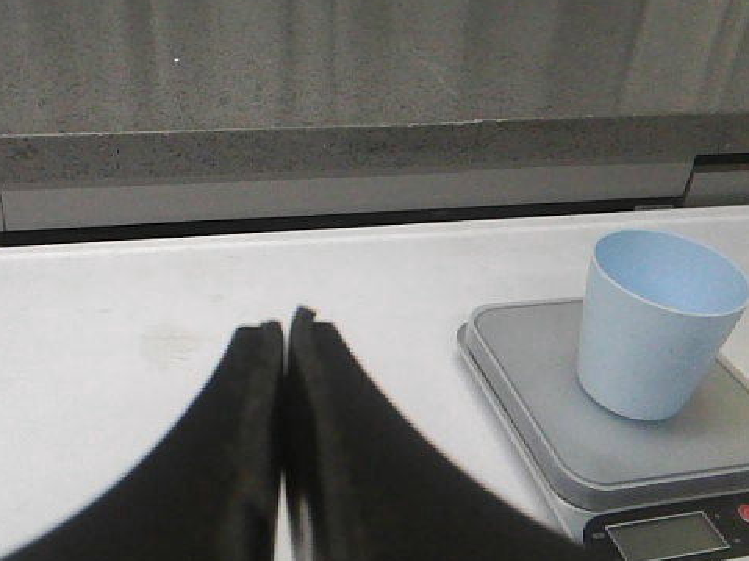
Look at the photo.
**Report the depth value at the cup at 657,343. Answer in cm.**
38.3

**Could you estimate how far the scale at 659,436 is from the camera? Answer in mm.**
407

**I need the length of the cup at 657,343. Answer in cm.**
10.1

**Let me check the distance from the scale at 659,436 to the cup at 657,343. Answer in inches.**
2.4

